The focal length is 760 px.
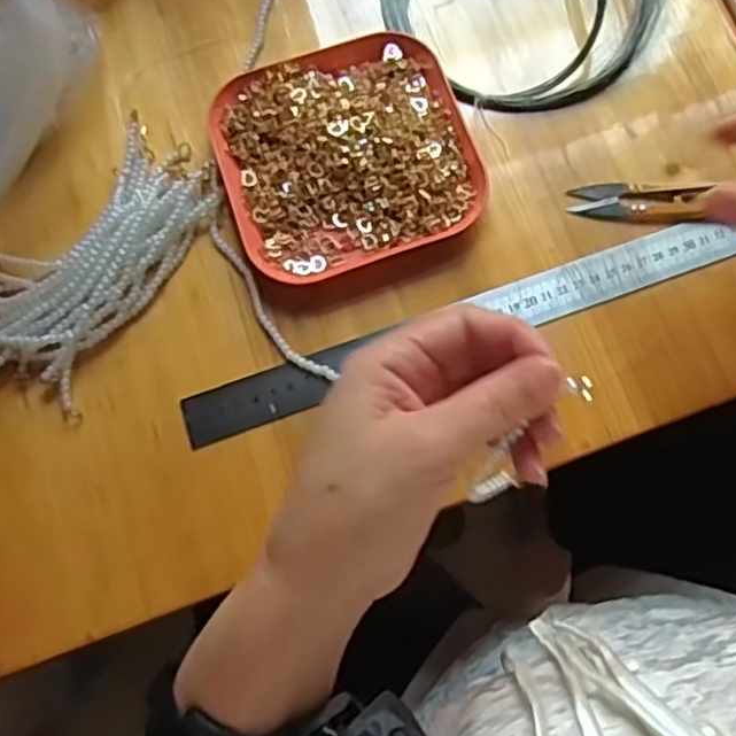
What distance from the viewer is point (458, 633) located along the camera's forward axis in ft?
1.783

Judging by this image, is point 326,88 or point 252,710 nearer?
point 252,710

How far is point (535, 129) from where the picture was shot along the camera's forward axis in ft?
1.479

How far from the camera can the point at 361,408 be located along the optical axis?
0.263 metres

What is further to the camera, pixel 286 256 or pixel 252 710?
pixel 286 256

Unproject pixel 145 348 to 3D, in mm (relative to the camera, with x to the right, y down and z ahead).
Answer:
(-120, -13, 446)

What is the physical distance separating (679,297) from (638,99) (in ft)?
0.439

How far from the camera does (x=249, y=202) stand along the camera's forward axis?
1.474ft

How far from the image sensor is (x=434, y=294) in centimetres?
43.6

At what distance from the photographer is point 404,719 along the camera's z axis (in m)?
0.288

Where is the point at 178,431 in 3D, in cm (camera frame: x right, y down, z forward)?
(-9.8, 3.2, 43.2)

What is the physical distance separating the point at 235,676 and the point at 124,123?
0.348m

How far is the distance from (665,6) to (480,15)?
4.73 inches

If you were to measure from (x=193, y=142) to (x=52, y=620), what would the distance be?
27.1cm

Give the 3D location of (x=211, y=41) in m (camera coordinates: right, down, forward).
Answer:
(-0.096, -0.211, 0.496)

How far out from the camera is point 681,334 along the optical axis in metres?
0.410

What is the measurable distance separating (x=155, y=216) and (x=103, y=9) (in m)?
0.165

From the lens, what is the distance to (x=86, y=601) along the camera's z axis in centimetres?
41.7

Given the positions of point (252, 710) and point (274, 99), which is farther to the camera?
point (274, 99)

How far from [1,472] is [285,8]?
32.4 cm

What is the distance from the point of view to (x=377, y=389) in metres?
0.270
